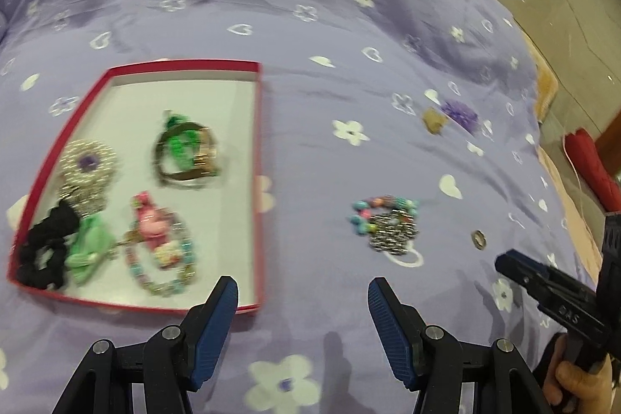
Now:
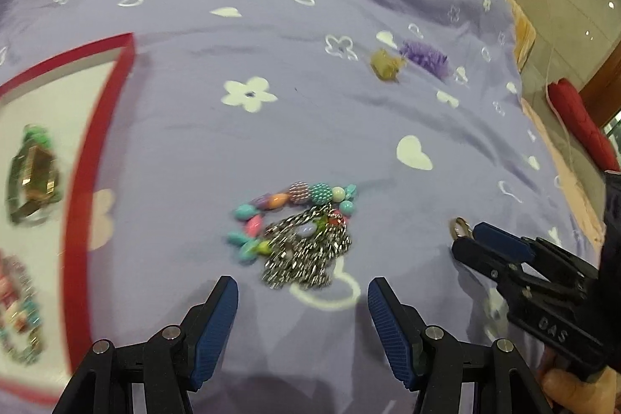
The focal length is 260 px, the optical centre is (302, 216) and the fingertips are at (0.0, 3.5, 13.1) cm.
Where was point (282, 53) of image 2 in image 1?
[366, 104]
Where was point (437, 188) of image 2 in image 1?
[464, 211]
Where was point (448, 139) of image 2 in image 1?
[474, 179]
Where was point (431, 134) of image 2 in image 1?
[463, 175]
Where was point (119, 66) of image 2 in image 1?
[258, 89]
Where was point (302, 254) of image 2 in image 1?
[391, 234]
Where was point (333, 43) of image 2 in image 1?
[398, 100]
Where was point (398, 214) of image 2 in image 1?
[440, 222]
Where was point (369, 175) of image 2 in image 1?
[425, 196]
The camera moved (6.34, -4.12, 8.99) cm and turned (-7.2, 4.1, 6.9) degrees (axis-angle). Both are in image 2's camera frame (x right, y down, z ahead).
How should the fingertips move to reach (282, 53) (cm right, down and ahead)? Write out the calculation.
Same point in image 1: (366, 104)
Lens distortion: too large to triangulate
Estimated depth: about 21.7 cm
Right of the camera: about -2.0 cm
Down from the camera: about -15.9 cm
From the fingertips = (right, down, depth) - fingertips = (-2.0, -15.9, 21.7) - (0.0, 3.5, 13.1) = (-2.0, -19.4, 8.6) cm
Between the fingers? no
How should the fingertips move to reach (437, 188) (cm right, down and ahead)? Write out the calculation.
Same point in image 1: (464, 211)
Lens distortion: too large to triangulate
Estimated depth: about 19.6 cm
Right of the camera: about 11.3 cm
Down from the camera: about -2.3 cm
From the fingertips = (right, down, depth) - fingertips = (11.3, -2.3, 19.6) - (0.0, 3.5, 13.1) = (11.3, -5.8, 6.5) cm
Between the fingers? no
